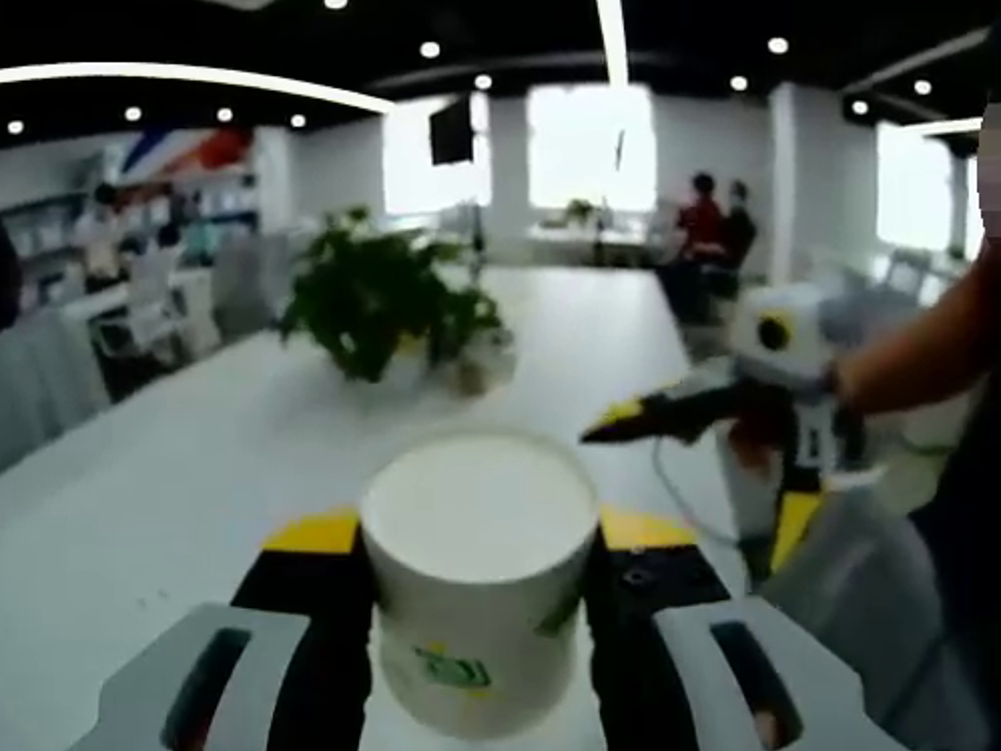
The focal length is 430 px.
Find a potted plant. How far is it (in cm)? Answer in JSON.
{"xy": [384, 304], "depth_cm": 65.1}
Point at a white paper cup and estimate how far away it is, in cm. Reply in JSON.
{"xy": [478, 601], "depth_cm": 6.9}
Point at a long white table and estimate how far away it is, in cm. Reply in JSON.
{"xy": [183, 480], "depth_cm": 52.3}
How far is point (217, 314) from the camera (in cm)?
192.5
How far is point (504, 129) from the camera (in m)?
5.23
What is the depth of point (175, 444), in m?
0.62
